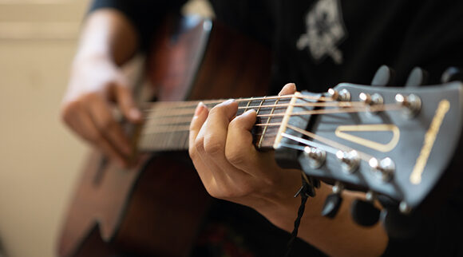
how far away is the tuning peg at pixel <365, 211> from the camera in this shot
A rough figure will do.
Somewhere near 46 cm.
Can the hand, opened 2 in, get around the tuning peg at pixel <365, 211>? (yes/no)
yes
